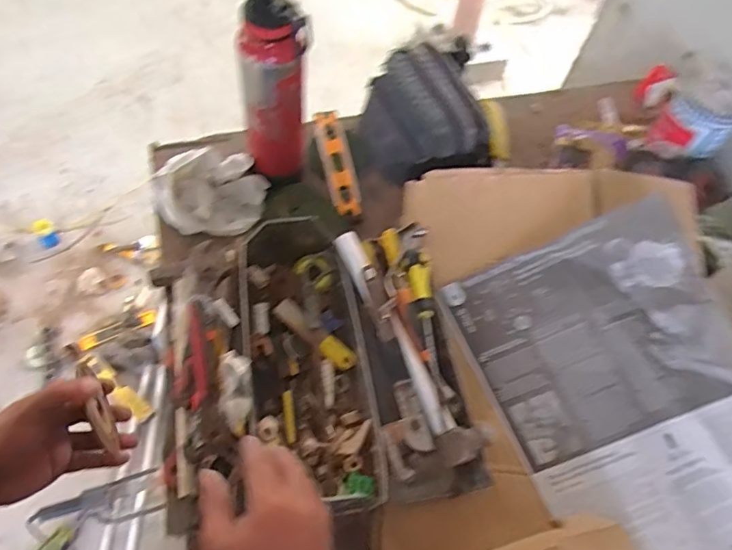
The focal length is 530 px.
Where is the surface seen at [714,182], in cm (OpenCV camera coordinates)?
(57.4, -14.9, 96.1)

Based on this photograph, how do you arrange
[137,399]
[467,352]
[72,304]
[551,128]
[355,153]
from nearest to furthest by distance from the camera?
[467,352], [355,153], [551,128], [137,399], [72,304]

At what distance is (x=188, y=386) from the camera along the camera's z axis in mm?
626

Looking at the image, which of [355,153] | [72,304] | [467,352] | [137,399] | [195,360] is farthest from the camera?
[72,304]

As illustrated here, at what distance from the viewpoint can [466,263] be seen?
2.747 ft

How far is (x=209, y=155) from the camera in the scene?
0.812 metres

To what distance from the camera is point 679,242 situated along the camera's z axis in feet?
2.254

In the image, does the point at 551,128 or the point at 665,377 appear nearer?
the point at 665,377

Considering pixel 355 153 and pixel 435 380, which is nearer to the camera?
pixel 435 380

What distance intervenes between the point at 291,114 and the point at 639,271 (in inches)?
20.10

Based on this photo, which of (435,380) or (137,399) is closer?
(435,380)

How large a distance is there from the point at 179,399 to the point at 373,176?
507 millimetres

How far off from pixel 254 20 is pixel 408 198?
0.338 m

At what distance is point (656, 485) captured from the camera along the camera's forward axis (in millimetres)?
627

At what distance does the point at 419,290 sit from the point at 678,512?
0.385 metres

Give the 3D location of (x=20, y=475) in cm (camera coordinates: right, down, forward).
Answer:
(-29.4, 17.0, 41.0)

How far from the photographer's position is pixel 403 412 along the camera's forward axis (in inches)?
24.70

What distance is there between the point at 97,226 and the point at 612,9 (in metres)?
1.707

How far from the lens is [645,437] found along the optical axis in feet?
2.142

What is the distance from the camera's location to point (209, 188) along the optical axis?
84.6cm

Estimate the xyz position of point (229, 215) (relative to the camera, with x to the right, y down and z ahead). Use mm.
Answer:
(-225, -97, 856)

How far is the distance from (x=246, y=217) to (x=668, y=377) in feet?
2.072

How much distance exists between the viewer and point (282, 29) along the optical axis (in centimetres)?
66.3
